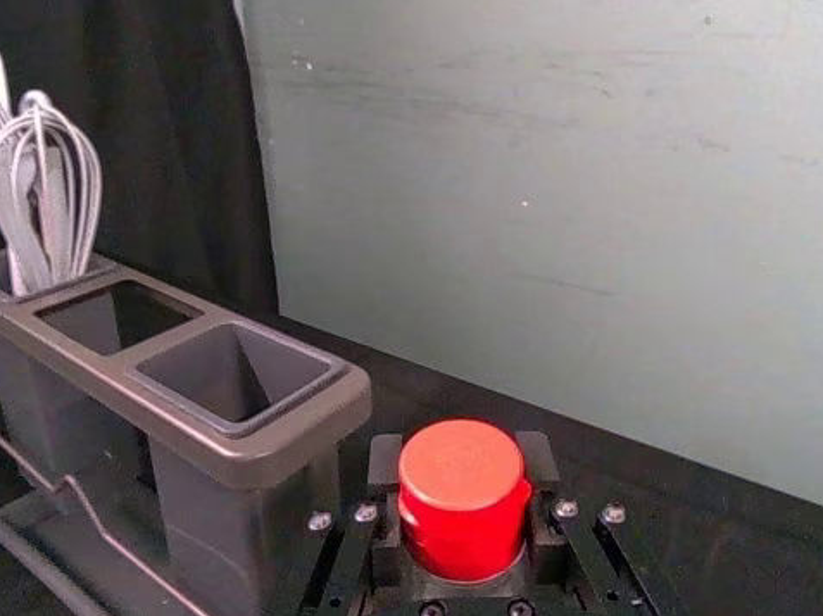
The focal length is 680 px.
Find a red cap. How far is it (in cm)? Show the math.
Pixel: (480, 534)
Edges: (464, 420), (464, 580)
Span in pixels = 580 − 420 = 160 px
Real span ≈ 2.8 cm
Distance = focal length × real span / span in pixels = 680 × 2.8 / 160 = 11.9 cm
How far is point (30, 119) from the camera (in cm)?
28.8
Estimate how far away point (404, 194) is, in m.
0.88
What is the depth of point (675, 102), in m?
0.66
